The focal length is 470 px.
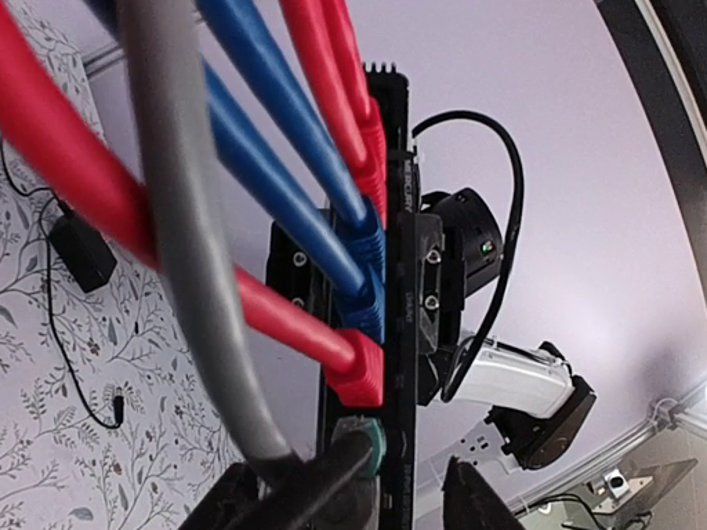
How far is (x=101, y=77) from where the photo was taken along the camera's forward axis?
66.7 cm

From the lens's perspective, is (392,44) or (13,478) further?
(392,44)

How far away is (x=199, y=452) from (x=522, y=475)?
595mm

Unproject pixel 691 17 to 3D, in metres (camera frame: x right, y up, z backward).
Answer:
(1.746, 1.252, -1.749)

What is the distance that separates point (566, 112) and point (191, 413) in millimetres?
783

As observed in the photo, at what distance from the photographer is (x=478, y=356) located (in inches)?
15.22

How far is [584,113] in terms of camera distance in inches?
30.33

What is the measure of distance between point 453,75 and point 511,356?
522 mm

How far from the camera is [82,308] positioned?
39.4cm

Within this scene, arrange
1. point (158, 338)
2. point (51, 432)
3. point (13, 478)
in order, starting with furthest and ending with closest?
point (158, 338) > point (51, 432) > point (13, 478)

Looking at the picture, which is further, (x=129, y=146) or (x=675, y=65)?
(x=675, y=65)

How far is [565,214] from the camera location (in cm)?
77.4

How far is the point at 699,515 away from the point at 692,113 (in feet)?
9.437

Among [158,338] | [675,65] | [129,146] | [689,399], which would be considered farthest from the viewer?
[675,65]

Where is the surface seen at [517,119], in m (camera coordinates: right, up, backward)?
(0.285, 0.251, -0.758)

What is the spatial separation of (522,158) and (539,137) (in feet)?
0.174

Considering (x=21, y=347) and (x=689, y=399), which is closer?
(x=21, y=347)

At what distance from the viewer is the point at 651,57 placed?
189.9cm

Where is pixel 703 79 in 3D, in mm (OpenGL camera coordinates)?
(1868, 964, -1885)

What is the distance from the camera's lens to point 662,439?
760mm

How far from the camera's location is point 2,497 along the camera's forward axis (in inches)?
7.75

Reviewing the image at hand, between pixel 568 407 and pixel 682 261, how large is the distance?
1.930 ft

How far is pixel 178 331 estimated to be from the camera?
0.637 m
